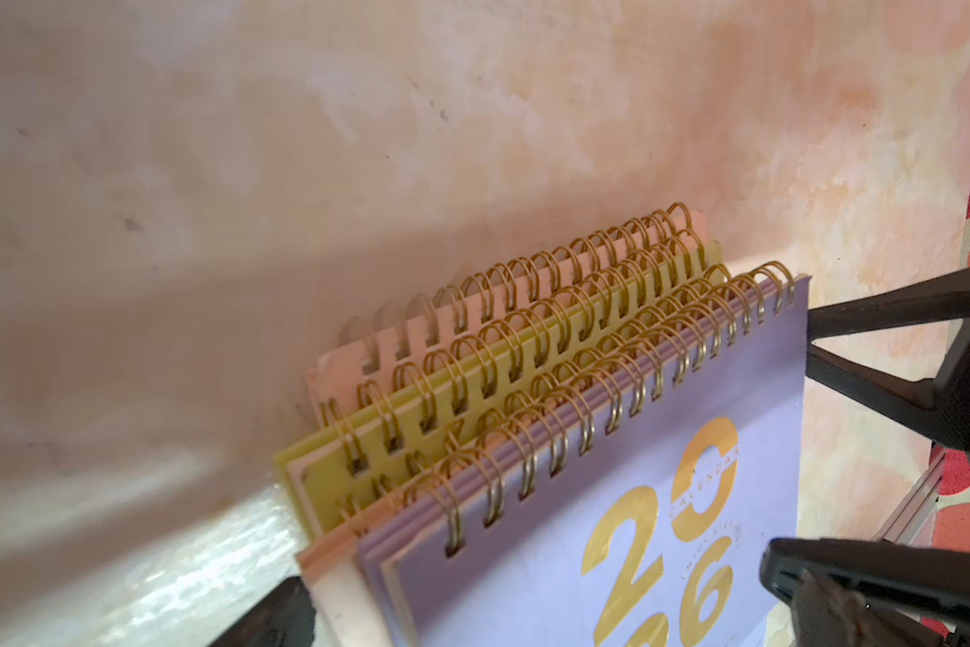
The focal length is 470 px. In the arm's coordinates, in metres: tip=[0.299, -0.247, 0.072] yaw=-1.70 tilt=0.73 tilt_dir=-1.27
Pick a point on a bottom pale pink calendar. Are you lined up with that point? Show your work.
Bottom pale pink calendar: at (334, 383)
Going straight down, the gripper lands at: (512, 563)
Error right in the picture ≈ -0.025 m
Error up in the picture ≈ 0.035 m
Picture right, in the arm's axes = (cos(yaw), sin(yaw)) = (cos(-1.70), sin(-1.70)) = (-0.129, -0.992)
Picture up, in the arm's axes = (-sin(yaw), cos(yaw)) = (0.992, -0.129)
Move = error right × picture right + error up × picture up = -0.025 × (-0.129, -0.992) + 0.035 × (0.992, -0.129) = (0.038, 0.020) m
Goal = tip + move = (0.299, -0.247) + (0.038, 0.020) = (0.337, -0.227) m
Length of the move = √(0.038² + 0.020²) = 0.043 m
Lined up (within 0.02 m)? 0.043 ≥ 0.02, so no
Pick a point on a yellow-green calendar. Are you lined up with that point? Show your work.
Yellow-green calendar: at (309, 478)
Going straight down, the gripper lands at: (512, 563)
Error right in the picture ≈ -0.034 m
Error up in the picture ≈ 0.023 m
Picture right, in the arm's axes = (cos(yaw), sin(yaw)) = (cos(-1.70), sin(-1.70)) = (-0.129, -0.992)
Picture up, in the arm's axes = (-sin(yaw), cos(yaw)) = (0.992, -0.129)
Move = error right × picture right + error up × picture up = -0.034 × (-0.129, -0.992) + 0.023 × (0.992, -0.129) = (0.027, 0.031) m
Goal = tip + move = (0.299, -0.247) + (0.027, 0.031) = (0.326, -0.216) m
Length of the move = √(0.027² + 0.031²) = 0.041 m
Lined up (within 0.02 m)? 0.041 ≥ 0.02, so no
